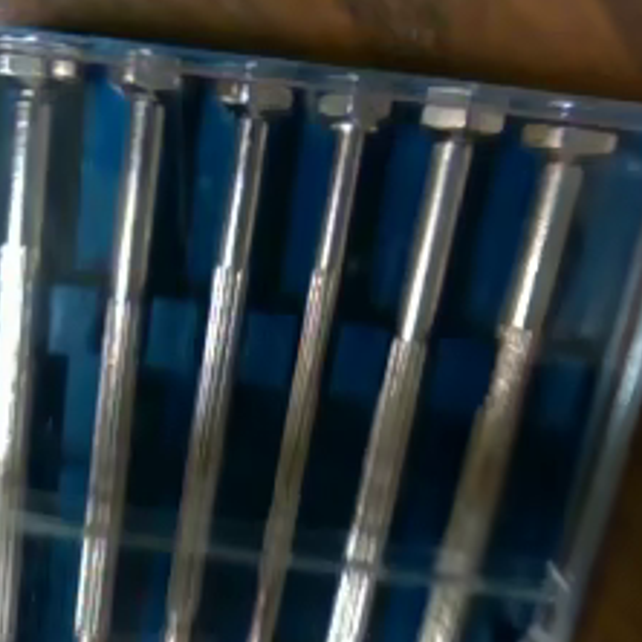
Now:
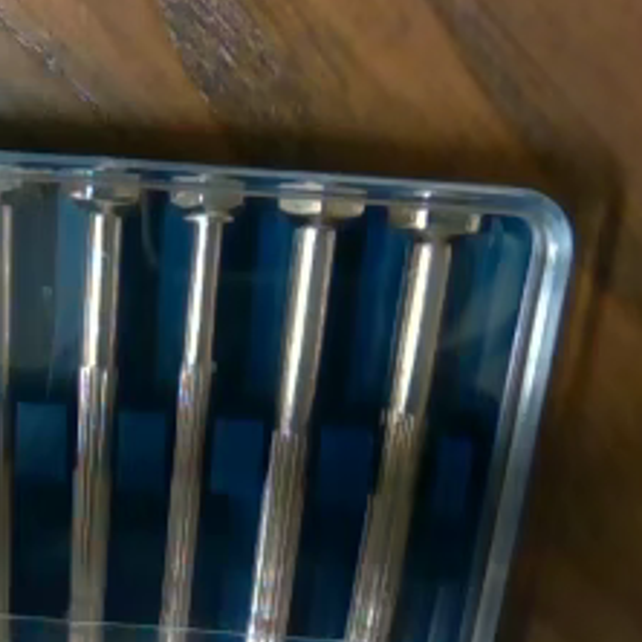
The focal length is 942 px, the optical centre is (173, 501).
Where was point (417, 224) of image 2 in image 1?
[552, 142]
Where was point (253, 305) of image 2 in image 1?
[383, 217]
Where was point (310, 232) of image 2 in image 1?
[449, 146]
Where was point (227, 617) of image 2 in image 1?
[332, 520]
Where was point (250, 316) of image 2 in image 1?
[380, 228]
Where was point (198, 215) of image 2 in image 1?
[343, 123]
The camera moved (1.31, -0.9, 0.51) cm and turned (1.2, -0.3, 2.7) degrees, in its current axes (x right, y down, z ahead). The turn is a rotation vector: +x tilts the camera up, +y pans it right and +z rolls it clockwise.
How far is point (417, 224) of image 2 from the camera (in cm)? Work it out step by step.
In image 1: (552, 142)
Lens distortion: small
Without the rotation = (552, 142) rotated by (-1.2, 0.3, -2.7) degrees = (538, 146)
Parallax in x = 538 − 417 = 121 px
Pixels from centre = 538 − 173 = 365 px
Depth = (focal length × move right − pixels from centre × move ahead) ÷ parallax = (942 × 1.31 − 365 × 0.51) ÷ 121 = (1234.02 − 186.15) ÷ 121 = 1047.87 ÷ 121 = 8.7 cm
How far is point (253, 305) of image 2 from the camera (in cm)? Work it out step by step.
In image 1: (383, 217)
Lens distortion: small
Without the rotation = (383, 217) rotated by (-1.2, 0.3, -2.7) degrees = (374, 228)
Parallax in x = 374 − 253 = 121 px
Pixels from centre = 374 − 173 = 201 px
Depth = (focal length × move right − pixels from centre × move ahead) ÷ parallax = (942 × 1.31 − 201 × 0.51) ÷ 121 = (1234.02 − 102.51) ÷ 121 = 1131.51 ÷ 121 = 9.4 cm
